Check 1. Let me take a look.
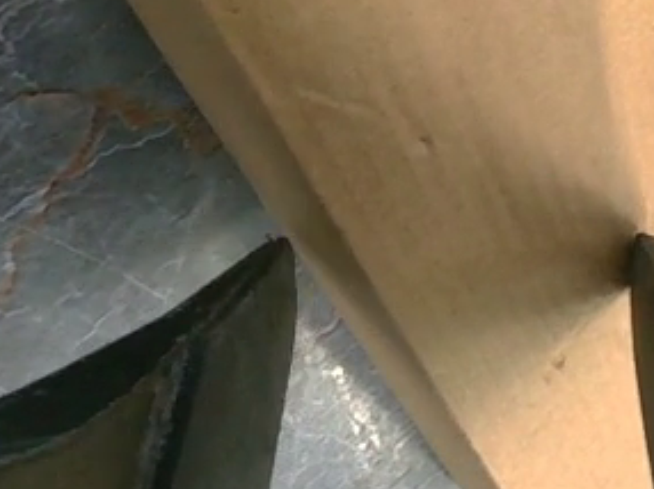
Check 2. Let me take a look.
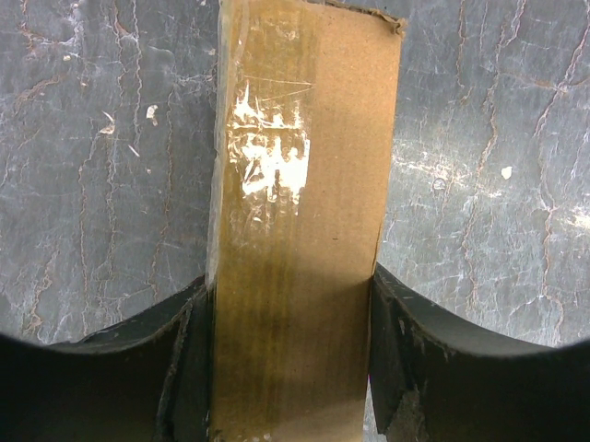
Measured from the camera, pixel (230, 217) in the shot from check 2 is 108 millimeters away.
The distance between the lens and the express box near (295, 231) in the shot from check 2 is 110 millimeters.
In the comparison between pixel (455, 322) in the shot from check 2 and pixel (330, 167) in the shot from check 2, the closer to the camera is pixel (455, 322) in the shot from check 2.
